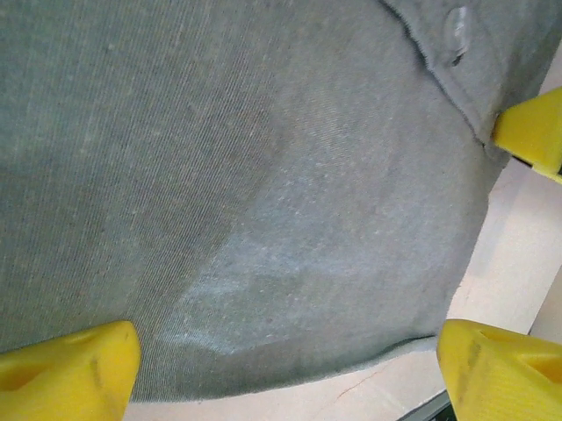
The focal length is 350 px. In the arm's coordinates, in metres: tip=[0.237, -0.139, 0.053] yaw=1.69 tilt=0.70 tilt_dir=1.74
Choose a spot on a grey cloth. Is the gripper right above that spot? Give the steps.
Grey cloth: at (263, 175)
Spot straight below the gripper: (227, 287)
Gap right in the image: about 0.015 m
Gap up in the image: about 0.035 m
Image right, in the arm's axes = (cos(yaw), sin(yaw)) = (cos(1.69), sin(1.69)) = (-0.119, 0.993)
Image up, in the arm's axes = (-sin(yaw), cos(yaw)) = (-0.993, -0.119)
Move = gap right * image right + gap up * image up = 0.015 * (-0.119, 0.993) + 0.035 * (-0.993, -0.119) = (-0.037, 0.011) m
Goal = tip + move = (0.237, -0.139) + (-0.037, 0.011) = (0.200, -0.128) m
Length of the move = sqrt((-0.037)^2 + 0.011^2) = 0.039 m
Lined up (within 0.02 m)? 0.039 >= 0.02, so no
